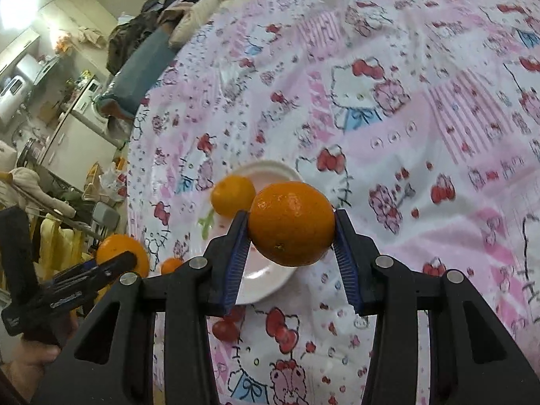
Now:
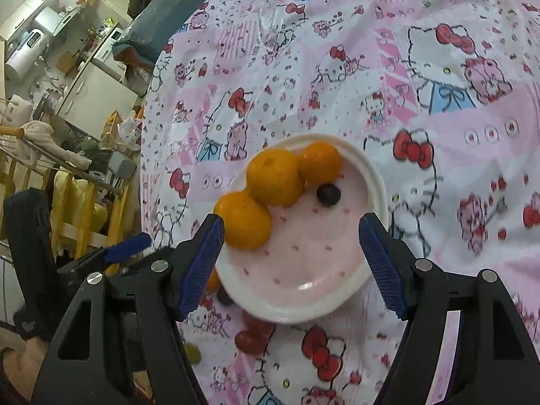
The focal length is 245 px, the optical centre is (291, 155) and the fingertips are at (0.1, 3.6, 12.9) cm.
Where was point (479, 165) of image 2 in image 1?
[383, 162]
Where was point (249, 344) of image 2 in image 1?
[223, 332]
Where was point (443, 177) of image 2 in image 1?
[353, 176]
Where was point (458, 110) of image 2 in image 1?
[367, 125]
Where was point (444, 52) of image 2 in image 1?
[358, 82]
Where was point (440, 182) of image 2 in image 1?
[350, 180]
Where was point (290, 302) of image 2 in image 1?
[253, 287]
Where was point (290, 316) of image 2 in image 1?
[251, 298]
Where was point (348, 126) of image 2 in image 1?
[285, 152]
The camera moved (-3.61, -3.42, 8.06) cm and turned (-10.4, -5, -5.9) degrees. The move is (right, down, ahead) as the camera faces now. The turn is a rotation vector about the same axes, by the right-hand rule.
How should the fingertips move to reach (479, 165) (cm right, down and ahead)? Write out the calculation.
Same point in image 1: (383, 162)
Lens distortion: too large to triangulate
Depth ≈ 16.2 cm
Right of the camera ≈ 16.0 cm
Down from the camera ≈ 0.8 cm
From the fingertips = (right, down, depth) - fingertips = (16.0, 0.8, 16.2) - (0.1, 3.6, 12.9) = (15.9, -2.8, 3.3) cm
Between the fingers? no
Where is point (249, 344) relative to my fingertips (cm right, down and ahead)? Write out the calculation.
Same point in image 1: (223, 332)
Lens distortion: too large to triangulate
Depth ≈ 19.0 cm
Right of the camera ≈ -4.2 cm
Down from the camera ≈ 19.1 cm
From the fingertips = (right, down, depth) - fingertips = (-4.2, 19.1, 19.0) - (0.1, 3.6, 12.9) = (-4.3, 15.5, 6.1) cm
Between the fingers? no
